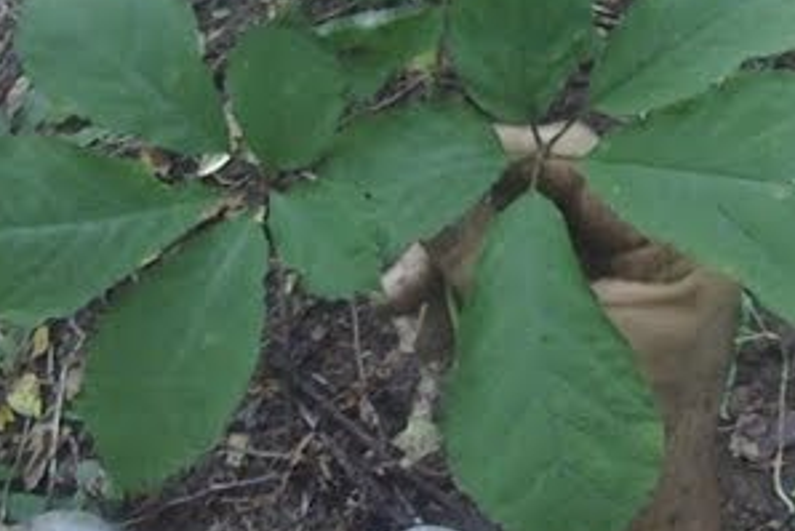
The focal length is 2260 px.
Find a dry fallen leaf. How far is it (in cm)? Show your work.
Pixel: (420, 422)
Edges: (412, 465), (433, 372)
Apparent size = √((433 − 412)² + (465 − 372)²) = 95 px
Actual size ≈ 5.9 cm
Depth = focal length × actual size ÷ apparent size = 2260 × 5.9 ÷ 95 = 140.4 cm
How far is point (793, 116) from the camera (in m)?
0.960
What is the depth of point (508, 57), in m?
0.990
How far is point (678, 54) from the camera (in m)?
0.978
